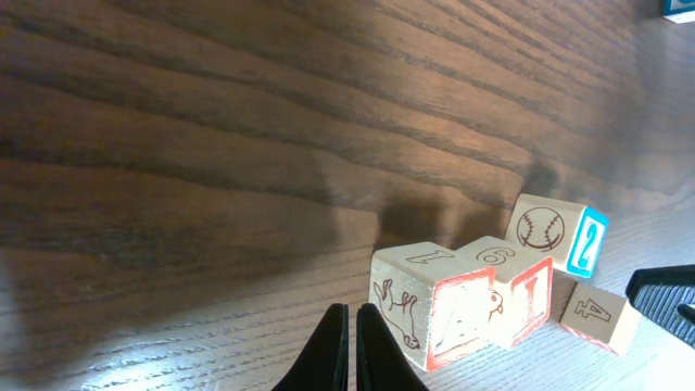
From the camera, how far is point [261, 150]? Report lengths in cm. about 9.7 centimetres
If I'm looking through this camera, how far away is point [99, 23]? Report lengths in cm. about 7.2 centimetres
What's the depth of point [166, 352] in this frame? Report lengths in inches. about 3.6 inches
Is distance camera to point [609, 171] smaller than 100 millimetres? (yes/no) no
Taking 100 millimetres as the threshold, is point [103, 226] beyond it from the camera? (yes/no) no
